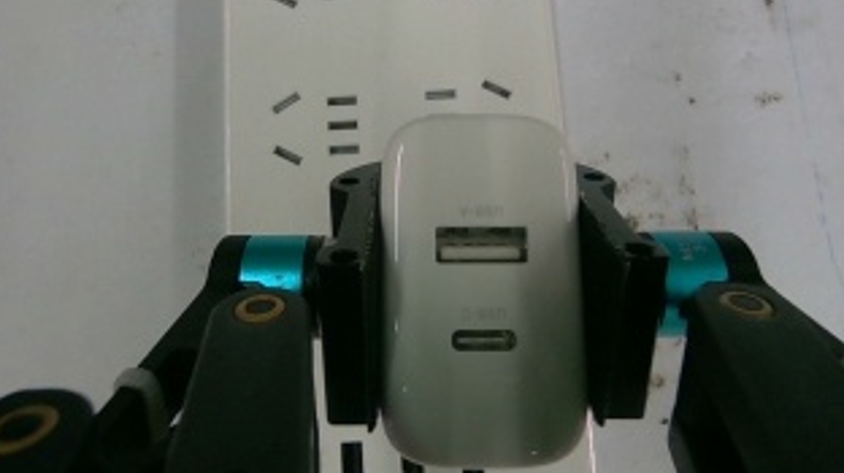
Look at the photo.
How long is the white plug adapter in reality? A rough figure will do. Don't use digits. -> five centimetres
How wide should I open the fingers to get around the white plug adapter? A rough figure will do. Don't use digits. -> three centimetres
How far does the white plug adapter lie from the point of view of this shot? A rough figure will do. Don't use digits. -> eight centimetres
